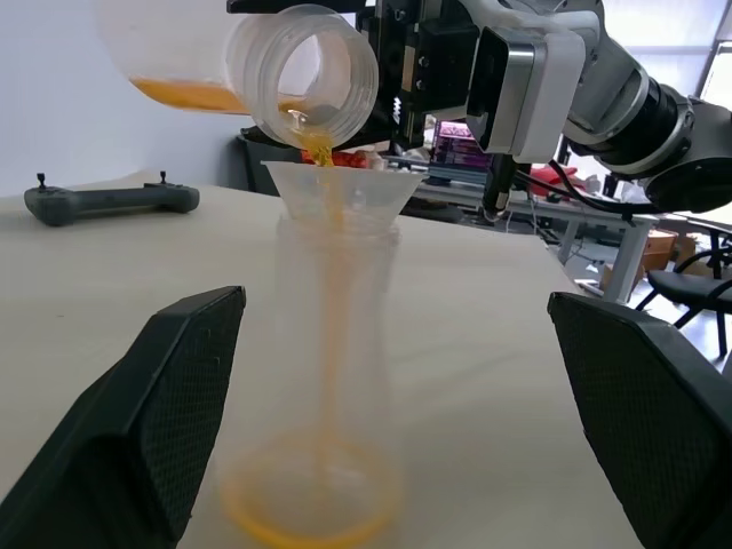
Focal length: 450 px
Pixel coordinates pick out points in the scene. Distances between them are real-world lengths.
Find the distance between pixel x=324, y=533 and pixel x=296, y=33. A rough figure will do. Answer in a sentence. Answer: As the crow flies, pixel x=324, y=533 to pixel x=296, y=33 is 20 cm.
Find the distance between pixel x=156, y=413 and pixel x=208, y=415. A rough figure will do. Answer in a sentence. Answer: As the crow flies, pixel x=156, y=413 to pixel x=208, y=415 is 2 cm.
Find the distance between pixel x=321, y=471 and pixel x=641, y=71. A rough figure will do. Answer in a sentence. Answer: As the crow flies, pixel x=321, y=471 to pixel x=641, y=71 is 30 cm.
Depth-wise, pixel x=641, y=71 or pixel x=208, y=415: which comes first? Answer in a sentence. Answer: The nearer to the camera, of pixel x=641, y=71 and pixel x=208, y=415, is pixel x=208, y=415.
